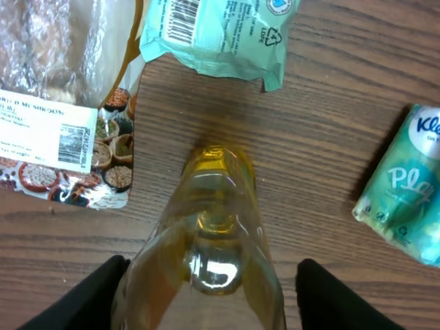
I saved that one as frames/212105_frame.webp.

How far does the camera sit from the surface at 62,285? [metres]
I'd estimate 0.215 m.
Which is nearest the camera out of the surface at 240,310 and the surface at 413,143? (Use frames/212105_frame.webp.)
The closer one is the surface at 240,310.
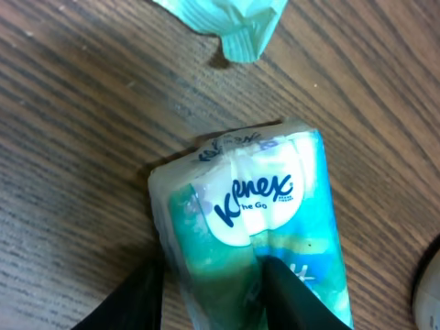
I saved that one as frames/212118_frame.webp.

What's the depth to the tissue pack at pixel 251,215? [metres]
I'd estimate 0.084 m.
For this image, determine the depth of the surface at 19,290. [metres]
0.090 m, roughly.
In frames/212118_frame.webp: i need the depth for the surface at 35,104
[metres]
It's roughly 0.082 m from the lens.
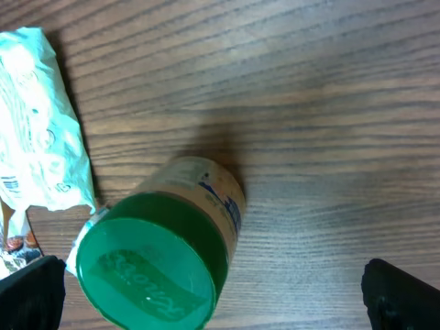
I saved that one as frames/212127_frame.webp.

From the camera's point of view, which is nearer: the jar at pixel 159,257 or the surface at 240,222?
The jar at pixel 159,257 sits closer.
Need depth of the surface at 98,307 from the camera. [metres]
Approximately 0.139 m.
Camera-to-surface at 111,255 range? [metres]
Roughly 0.126 m.
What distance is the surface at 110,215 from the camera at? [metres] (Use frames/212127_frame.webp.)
0.125 m from the camera.
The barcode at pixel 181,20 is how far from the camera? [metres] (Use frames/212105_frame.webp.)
Around 0.148 m.
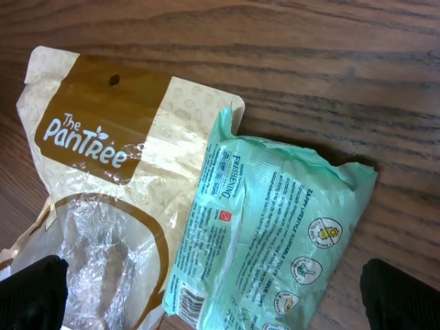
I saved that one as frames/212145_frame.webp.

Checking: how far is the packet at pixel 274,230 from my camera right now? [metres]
Depth: 0.127 m.
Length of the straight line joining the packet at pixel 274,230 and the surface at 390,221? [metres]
0.050 m
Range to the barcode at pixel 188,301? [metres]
About 0.156 m.
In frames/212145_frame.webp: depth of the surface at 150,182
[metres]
It's about 0.159 m away.
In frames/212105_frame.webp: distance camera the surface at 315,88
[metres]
About 0.174 m from the camera.
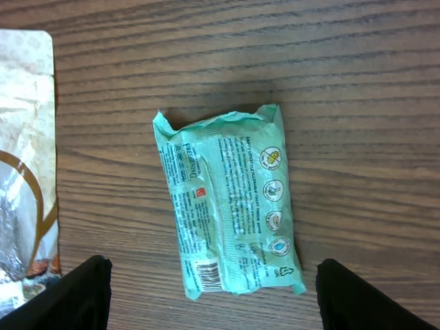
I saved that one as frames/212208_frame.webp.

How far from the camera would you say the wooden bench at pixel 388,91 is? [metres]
Maybe 0.170 m.
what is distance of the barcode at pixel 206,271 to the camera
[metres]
The depth is 0.185 m.
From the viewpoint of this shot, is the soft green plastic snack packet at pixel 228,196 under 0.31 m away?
Yep
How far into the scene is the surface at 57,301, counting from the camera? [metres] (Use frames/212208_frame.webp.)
It's 0.062 m away.
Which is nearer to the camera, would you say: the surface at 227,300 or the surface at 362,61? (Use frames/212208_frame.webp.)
I'd say the surface at 362,61.
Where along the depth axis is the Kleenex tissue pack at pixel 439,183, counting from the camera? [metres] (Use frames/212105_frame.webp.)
Estimated at 0.143 m.
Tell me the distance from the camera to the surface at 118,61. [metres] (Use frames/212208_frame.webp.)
I'd estimate 0.187 m.
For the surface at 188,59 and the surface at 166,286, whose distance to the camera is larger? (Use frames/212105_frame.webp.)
The surface at 188,59 is farther.
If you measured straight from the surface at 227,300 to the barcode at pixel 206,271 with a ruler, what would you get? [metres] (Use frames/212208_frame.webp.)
Straight line: 0.045 m.
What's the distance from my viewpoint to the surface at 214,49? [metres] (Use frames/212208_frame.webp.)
It's 0.178 m away.
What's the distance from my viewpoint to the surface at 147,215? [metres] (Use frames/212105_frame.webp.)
It's about 0.198 m away.
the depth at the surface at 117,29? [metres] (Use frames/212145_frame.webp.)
0.193 m, roughly.
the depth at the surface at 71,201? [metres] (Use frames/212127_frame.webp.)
It's about 0.207 m away.
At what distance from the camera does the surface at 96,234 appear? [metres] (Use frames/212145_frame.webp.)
0.166 m.
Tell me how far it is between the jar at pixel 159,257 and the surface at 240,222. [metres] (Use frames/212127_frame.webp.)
About 0.060 m.
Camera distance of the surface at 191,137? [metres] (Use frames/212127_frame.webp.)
The camera is 0.191 m from the surface at 191,137.
